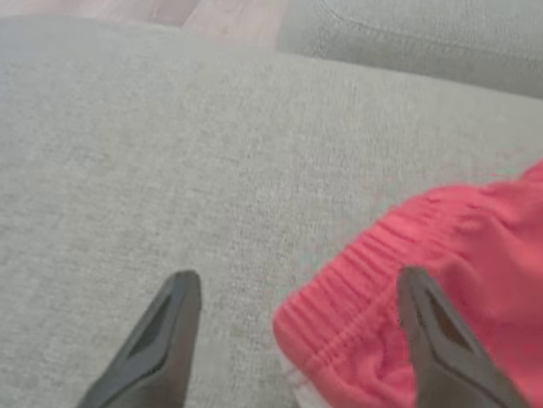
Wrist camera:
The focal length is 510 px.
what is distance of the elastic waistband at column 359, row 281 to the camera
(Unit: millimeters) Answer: 130 millimeters
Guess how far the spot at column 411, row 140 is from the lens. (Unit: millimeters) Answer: 245 millimeters
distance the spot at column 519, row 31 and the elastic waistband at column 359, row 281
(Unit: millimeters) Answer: 417 millimeters
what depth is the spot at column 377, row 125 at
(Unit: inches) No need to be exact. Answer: 10 inches
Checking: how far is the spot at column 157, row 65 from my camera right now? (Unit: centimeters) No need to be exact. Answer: 29 centimeters
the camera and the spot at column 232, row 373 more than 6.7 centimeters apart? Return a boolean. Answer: True
